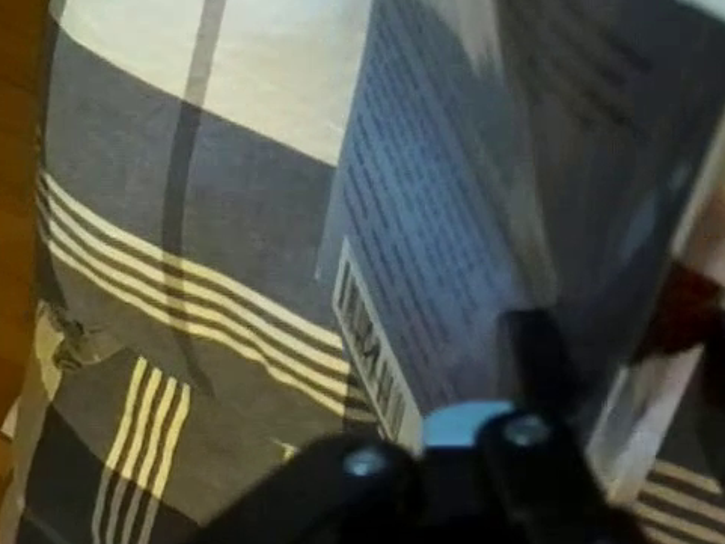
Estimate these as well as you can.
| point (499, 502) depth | 11.3 cm |
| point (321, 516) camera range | 11.1 cm |
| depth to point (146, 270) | 41.2 cm |
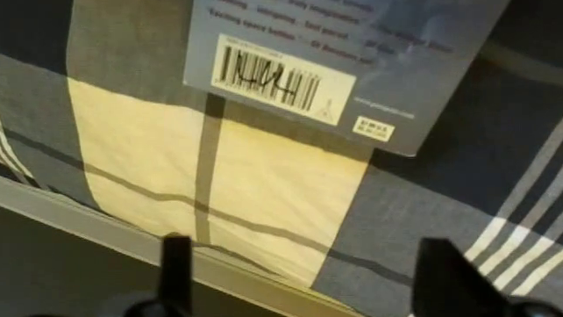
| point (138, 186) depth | 38.6 cm |
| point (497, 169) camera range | 29.6 cm |
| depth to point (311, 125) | 29.1 cm |
